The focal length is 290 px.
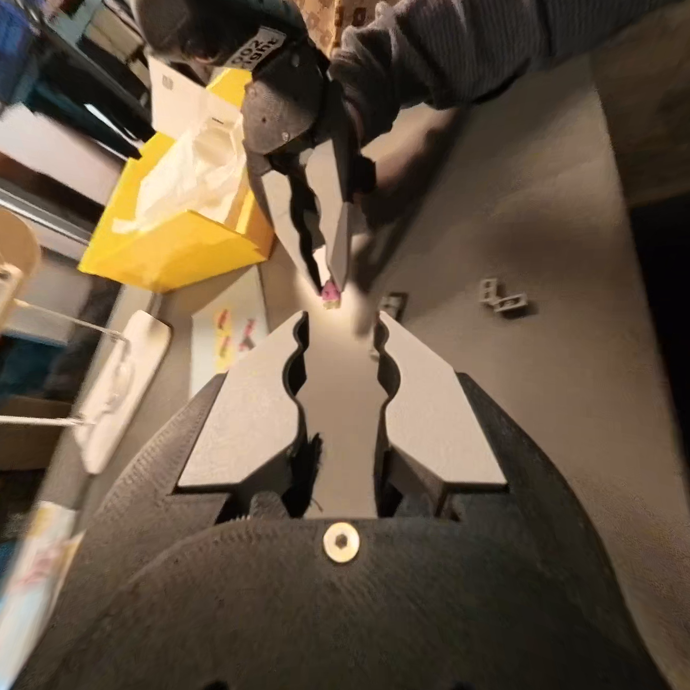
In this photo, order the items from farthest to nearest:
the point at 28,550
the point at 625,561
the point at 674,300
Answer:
1. the point at 28,550
2. the point at 674,300
3. the point at 625,561

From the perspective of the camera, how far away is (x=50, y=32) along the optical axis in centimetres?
56.4

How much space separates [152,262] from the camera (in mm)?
374

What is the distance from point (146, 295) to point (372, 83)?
489 millimetres

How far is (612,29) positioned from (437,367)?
0.295m

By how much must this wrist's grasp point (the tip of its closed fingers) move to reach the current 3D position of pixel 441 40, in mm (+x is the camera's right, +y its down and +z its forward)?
(71, -208, 60)

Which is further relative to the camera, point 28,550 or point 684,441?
point 28,550

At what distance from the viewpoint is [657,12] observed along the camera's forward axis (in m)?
0.880

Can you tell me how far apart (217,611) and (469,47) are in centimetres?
32.4

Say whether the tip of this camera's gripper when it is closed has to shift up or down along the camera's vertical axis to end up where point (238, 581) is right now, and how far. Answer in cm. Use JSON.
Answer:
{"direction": "down", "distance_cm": 5.2}

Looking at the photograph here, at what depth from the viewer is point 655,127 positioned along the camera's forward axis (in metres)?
0.786

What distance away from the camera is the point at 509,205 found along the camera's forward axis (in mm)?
207

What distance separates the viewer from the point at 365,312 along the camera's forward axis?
0.806 ft

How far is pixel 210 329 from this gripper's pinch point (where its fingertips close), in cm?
27.4

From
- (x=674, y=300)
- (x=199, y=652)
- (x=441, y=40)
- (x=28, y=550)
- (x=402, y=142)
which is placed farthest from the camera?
(x=28, y=550)

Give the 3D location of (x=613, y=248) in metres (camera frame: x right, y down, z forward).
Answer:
(0.153, -0.055, 0.165)

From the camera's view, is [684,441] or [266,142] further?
[266,142]

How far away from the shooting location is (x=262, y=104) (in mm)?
207

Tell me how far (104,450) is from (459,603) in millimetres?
513

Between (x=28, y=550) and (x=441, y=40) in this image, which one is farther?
(x=28, y=550)

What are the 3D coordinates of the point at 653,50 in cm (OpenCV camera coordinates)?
(91.0, -86.8, 85.3)

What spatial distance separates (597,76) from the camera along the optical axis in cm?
91.7

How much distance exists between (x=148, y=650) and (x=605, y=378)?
0.643 feet

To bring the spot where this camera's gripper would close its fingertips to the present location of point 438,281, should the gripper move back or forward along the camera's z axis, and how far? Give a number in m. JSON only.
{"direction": "forward", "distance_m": 0.066}

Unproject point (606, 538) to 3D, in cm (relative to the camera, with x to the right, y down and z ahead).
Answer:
(11.8, 8.8, 13.1)

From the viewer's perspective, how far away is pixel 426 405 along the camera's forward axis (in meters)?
0.083

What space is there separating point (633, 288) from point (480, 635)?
190 millimetres
